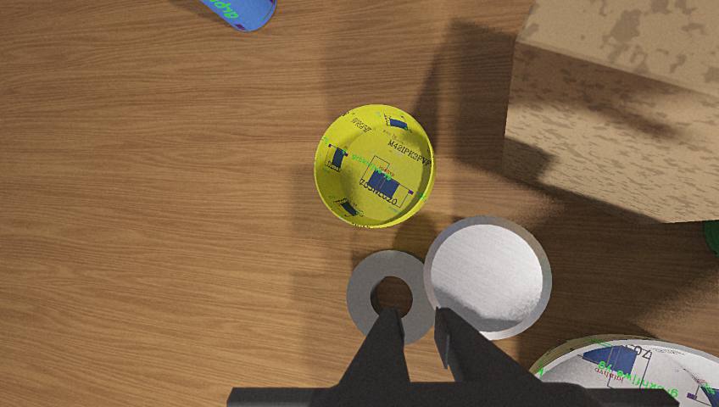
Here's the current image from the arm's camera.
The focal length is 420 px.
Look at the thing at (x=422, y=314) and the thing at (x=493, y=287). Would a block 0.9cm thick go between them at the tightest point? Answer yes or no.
yes
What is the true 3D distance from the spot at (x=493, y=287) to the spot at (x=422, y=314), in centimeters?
13.0
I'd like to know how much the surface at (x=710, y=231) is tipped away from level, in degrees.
90
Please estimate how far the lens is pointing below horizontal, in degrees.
72
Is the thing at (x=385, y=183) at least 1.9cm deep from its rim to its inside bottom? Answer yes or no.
yes
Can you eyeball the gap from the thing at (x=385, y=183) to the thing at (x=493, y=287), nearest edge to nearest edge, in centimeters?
3.1
